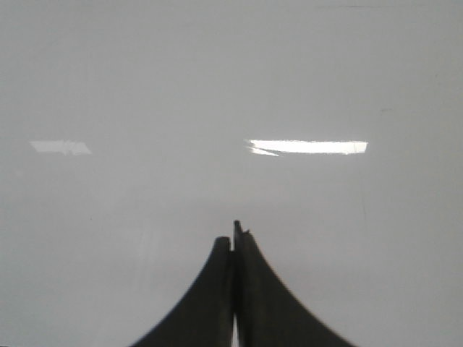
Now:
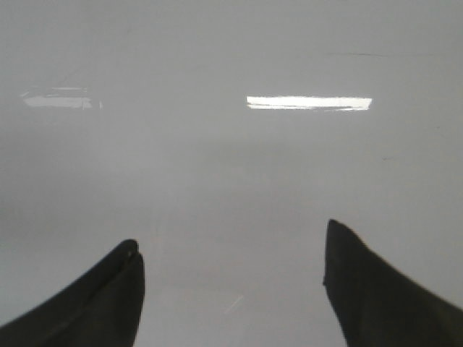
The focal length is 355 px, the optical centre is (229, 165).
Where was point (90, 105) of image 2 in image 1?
[76, 67]
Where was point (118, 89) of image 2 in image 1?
[106, 49]
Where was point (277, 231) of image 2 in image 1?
[272, 194]
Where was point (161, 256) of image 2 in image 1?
[146, 227]
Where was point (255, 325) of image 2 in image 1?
hidden
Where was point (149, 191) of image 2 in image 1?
[135, 155]
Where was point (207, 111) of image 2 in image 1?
[197, 69]
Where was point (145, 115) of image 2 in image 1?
[133, 75]
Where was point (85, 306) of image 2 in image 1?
on the gripper
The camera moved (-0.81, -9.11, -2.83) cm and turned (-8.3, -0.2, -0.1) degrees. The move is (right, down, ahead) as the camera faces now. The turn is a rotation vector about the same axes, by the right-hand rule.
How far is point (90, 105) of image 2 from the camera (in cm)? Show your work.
Match in image 1: (76, 67)
Lens distortion: small
With the camera's turn undone = (76, 67) rotated by (8.3, 0.2, 0.1) degrees = (70, 9)
Parallax in y = 9 − 105 = -96 px
Pixels from centre = 9 − 165 = -156 px
Depth = (focal length × move down − pixels from centre × move ahead) ÷ parallax = (355 × (-9.11) − (-156) × (-2.83)) ÷ (-96) = (-3234.05 − 441.48) ÷ (-96) = -3675.53 ÷ (-96) = 38.3 cm
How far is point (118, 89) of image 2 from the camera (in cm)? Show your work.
Match in image 1: (106, 49)
Lens distortion: small
With the camera's turn undone = (106, 49) rotated by (8.3, 0.2, 0.1) degrees = (100, -11)
Parallax in y = -11 − 89 = -100 px
Pixels from centre = -11 − 165 = -176 px
Depth = (focal length × move down − pixels from centre × move ahead) ÷ parallax = (355 × (-9.11) − (-176) × (-2.83)) ÷ (-100) = (-3234.05 − 498.08) ÷ (-100) = -3732.13 ÷ (-100) = 37.3 cm
